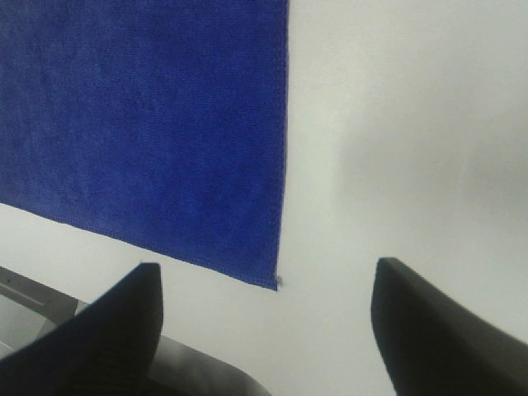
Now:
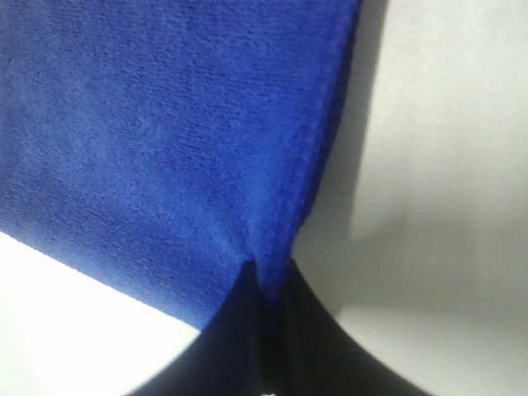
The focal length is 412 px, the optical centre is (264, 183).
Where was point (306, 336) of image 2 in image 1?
on the gripper
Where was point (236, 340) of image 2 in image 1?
on the gripper
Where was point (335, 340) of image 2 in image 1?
on the gripper
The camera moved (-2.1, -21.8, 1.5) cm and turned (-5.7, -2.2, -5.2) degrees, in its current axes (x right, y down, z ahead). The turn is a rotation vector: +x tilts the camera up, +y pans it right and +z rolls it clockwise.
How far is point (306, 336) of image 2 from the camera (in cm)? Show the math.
Same point in image 1: it moves with the camera, so can't triangulate
Depth ≈ 7.9 cm
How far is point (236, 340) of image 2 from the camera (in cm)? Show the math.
Same point in image 1: it moves with the camera, so can't triangulate
Depth ≈ 7.7 cm
